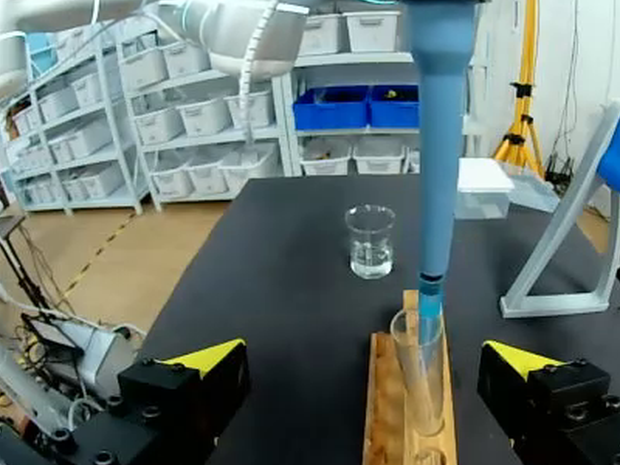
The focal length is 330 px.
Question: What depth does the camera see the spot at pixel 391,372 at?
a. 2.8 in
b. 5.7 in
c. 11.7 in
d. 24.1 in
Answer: c

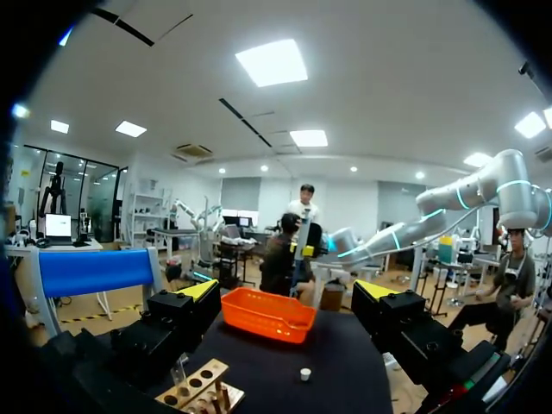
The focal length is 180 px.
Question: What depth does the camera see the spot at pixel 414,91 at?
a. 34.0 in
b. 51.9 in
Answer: b

